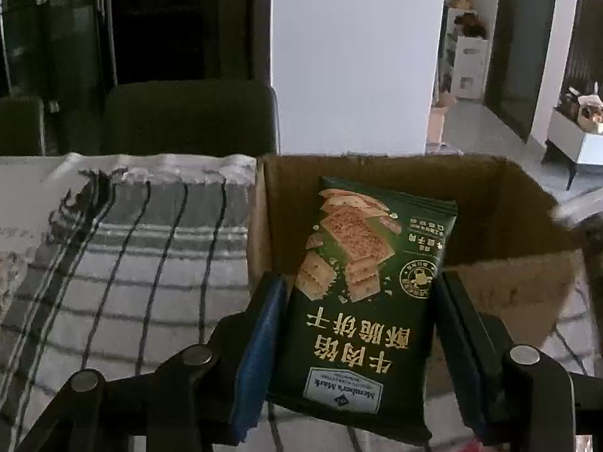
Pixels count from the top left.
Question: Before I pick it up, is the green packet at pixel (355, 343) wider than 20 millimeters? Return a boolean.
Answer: true

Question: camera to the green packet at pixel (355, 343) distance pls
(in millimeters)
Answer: 102 millimeters

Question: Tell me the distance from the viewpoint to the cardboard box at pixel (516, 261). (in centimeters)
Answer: 22.6 centimeters

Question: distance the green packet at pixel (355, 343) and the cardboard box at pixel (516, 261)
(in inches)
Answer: 6.2 inches

